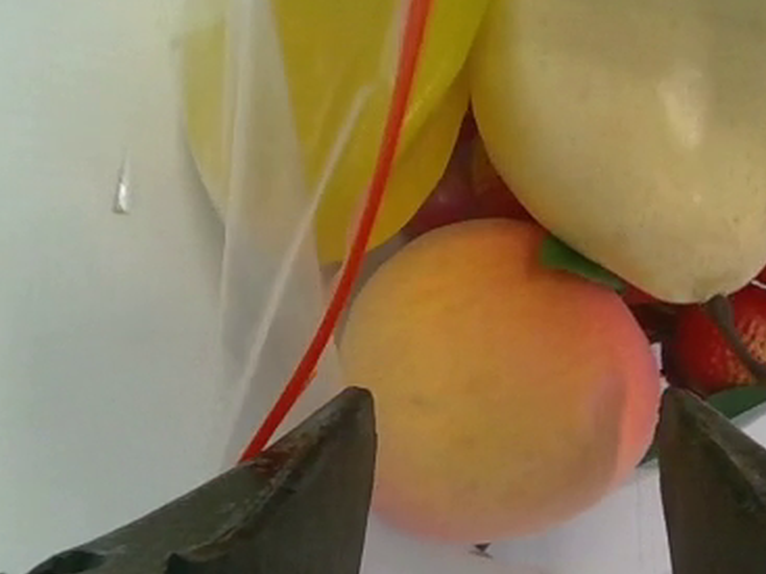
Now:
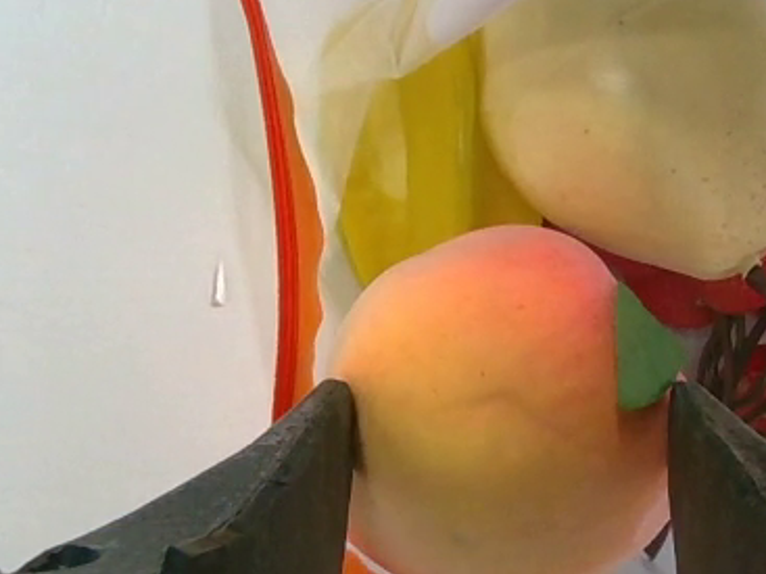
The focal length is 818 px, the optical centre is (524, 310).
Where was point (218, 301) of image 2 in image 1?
[121, 207]
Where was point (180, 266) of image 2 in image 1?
[88, 161]
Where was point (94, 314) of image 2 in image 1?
out of view
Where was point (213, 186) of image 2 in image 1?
[135, 66]
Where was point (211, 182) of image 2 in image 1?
[133, 61]
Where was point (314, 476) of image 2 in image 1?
on the gripper
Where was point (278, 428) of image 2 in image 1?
on the gripper
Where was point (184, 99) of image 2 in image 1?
out of view
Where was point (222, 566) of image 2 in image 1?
on the gripper
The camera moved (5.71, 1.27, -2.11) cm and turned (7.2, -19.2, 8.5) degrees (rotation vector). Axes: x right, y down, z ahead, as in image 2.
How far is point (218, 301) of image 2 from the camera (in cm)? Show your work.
Match in image 1: (121, 207)
Lens distortion: small
Without the rotation = (121, 207) rotated by (-7.2, 19.2, -8.5) degrees = (421, 351)
Shift in x = 421 − 218 = 203 px
Pixels from centre = 421 − 524 = -103 px
Depth = (focal length × move right − pixels from centre × move ahead) / shift = (818 × 5.71 − (-103) × (-2.11)) / 203 = (4670.78 − 217.33) / 203 = 4453.45 / 203 = 21.9 cm
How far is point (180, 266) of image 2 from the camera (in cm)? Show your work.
Match in image 1: (88, 161)
Lens distortion: small
Without the rotation = (88, 161) rotated by (-7.2, 19.2, -8.5) degrees = (391, 315)
Shift in x = 391 − 180 = 211 px
Pixels from centre = 391 − 524 = -133 px
Depth = (focal length × move right − pixels from centre × move ahead) / shift = (818 × 5.71 − (-133) × (-2.11)) / 211 = (4670.78 − 280.63) / 211 = 4390.15 / 211 = 20.8 cm
